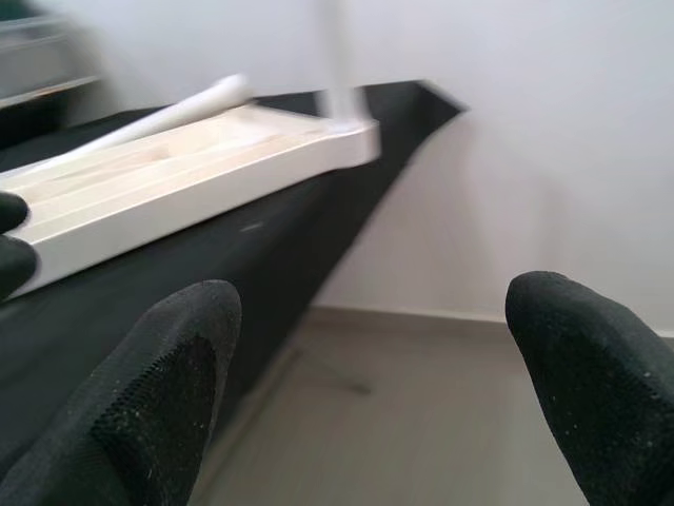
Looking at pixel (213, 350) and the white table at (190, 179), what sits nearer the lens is pixel (213, 350).
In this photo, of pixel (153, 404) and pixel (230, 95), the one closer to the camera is pixel (153, 404).
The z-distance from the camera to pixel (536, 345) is 0.086 metres.
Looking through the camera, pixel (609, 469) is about 0.066 metres away.
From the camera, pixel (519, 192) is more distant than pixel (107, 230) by 0.485 metres.
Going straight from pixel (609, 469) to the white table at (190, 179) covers 0.384 metres.
